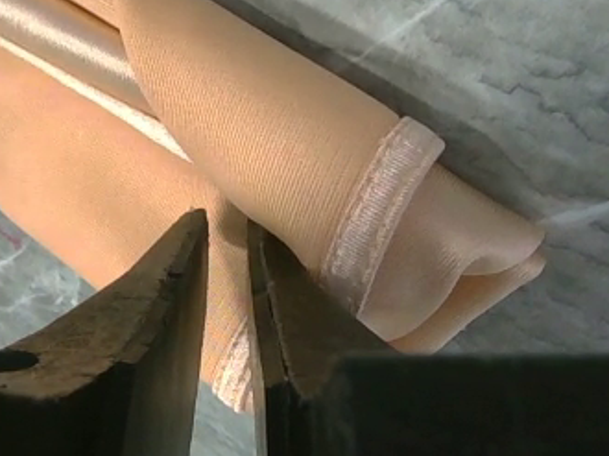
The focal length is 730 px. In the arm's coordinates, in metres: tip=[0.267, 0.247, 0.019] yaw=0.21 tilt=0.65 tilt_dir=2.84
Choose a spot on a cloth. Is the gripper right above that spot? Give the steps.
Cloth: at (96, 95)
Going straight down, the gripper lands at: (226, 231)
Gap right in the image ~ -0.028 m
Gap up in the image ~ 0.025 m
Image right, in the arm's axes = (cos(yaw), sin(yaw)) = (cos(0.21), sin(0.21)) = (0.978, 0.208)
Image up, in the arm's axes = (-sin(yaw), cos(yaw)) = (-0.208, 0.978)
Move = gap right * image right + gap up * image up = -0.028 * (0.978, 0.208) + 0.025 * (-0.208, 0.978) = (-0.033, 0.019) m
Goal = tip + move = (0.267, 0.247) + (-0.033, 0.019) = (0.234, 0.266) m
Length of the move = sqrt((-0.033)**2 + 0.019**2) = 0.038 m
Lined up (within 0.02 m)? 0.038 >= 0.02, so no
